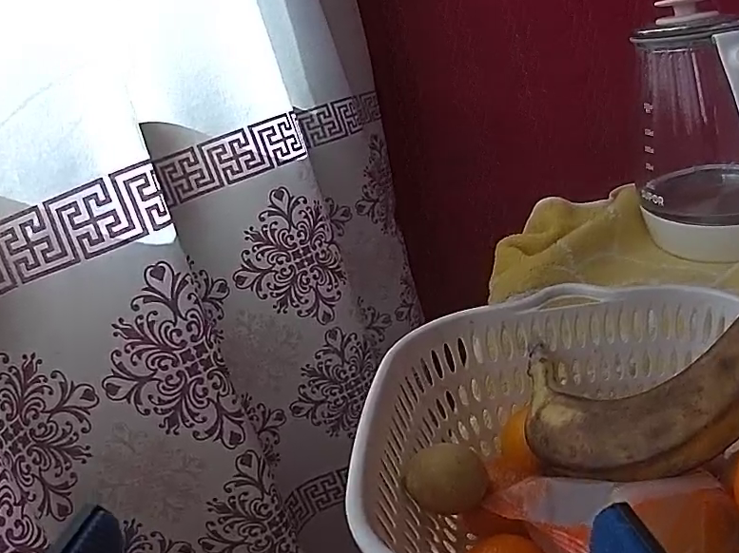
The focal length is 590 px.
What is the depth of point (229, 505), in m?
0.445
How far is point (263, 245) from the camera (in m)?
0.576
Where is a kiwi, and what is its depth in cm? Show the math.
Pixel: (443, 477)
Opposite edges: (404, 478), (488, 478)
Apparent size = 488 - 404 = 84 px
Real size: about 3.0 cm
Depth = focal length * real size / apparent size = 590 * 3.0 / 84 = 21.1 cm
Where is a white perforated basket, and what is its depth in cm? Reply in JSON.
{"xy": [449, 382], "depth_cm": 25.8}
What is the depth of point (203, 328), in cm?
40.9
